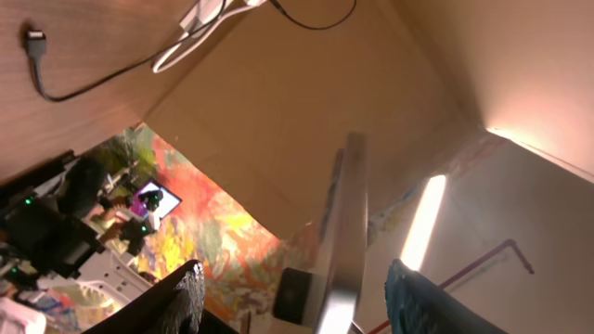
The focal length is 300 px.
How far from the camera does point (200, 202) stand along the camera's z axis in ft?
8.559

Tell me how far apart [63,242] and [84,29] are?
354 mm

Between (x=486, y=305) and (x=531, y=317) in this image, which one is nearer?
(x=531, y=317)

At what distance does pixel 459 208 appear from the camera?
7.985ft

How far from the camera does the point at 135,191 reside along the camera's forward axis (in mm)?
2247

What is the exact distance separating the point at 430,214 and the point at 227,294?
2.168m

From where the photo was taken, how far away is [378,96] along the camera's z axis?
0.929m

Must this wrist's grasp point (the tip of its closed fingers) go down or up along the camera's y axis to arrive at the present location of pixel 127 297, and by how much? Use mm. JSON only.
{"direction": "down", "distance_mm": 173}

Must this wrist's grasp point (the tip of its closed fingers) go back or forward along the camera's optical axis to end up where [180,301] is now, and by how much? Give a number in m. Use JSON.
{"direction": "back", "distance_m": 0.020}

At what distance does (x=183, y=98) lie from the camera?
0.909 metres

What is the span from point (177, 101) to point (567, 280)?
98.06 inches

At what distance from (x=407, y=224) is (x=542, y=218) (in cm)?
103.8

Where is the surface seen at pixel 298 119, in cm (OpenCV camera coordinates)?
(0.2, -15.3, 94.7)

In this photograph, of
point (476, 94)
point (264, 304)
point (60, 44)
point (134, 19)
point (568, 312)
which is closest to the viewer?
point (60, 44)

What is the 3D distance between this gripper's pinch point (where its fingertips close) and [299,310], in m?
0.159

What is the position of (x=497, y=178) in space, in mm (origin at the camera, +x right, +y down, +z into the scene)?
(1532, 81, 2282)

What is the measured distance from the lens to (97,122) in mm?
554

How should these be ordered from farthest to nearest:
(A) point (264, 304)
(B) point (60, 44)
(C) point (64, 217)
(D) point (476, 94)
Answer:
(A) point (264, 304), (D) point (476, 94), (C) point (64, 217), (B) point (60, 44)

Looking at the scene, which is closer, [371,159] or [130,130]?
[371,159]

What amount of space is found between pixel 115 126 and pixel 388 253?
275.9 centimetres

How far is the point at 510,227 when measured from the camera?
2152mm

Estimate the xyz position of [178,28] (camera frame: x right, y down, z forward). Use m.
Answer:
(-0.189, -0.222, 0.475)

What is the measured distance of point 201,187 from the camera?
255.3 cm

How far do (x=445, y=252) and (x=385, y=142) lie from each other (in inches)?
73.96

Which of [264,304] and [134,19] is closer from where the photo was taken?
[134,19]

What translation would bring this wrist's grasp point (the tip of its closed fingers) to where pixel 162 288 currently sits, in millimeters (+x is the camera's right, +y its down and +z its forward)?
(-31, -5, -24)

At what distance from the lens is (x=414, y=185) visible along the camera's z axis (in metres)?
1.048
